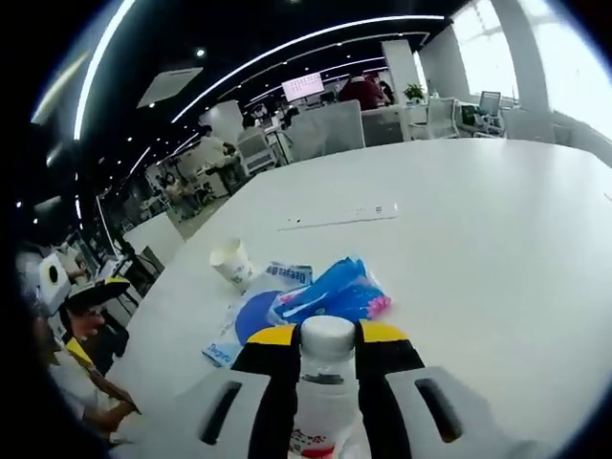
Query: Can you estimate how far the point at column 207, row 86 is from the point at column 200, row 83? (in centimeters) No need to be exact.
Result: 25
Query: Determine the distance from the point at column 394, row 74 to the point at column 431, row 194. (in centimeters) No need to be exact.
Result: 470
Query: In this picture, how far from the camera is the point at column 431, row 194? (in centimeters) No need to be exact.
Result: 44
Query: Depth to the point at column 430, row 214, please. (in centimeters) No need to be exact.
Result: 38
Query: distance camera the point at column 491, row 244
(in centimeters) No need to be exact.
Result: 26
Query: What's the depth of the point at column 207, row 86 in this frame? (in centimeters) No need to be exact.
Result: 302
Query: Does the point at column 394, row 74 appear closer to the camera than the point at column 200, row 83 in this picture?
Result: no
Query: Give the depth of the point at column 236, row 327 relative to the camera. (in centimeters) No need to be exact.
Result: 30
